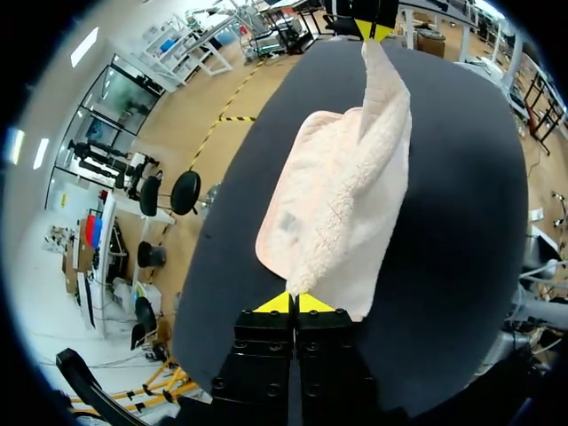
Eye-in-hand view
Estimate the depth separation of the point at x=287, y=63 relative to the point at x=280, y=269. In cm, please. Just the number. 124.9
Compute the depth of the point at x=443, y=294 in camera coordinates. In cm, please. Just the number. 20.3
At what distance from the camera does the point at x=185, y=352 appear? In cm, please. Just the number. 34.0
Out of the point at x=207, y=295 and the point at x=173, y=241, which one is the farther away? point at x=173, y=241
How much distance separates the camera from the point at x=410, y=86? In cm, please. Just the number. 28.4
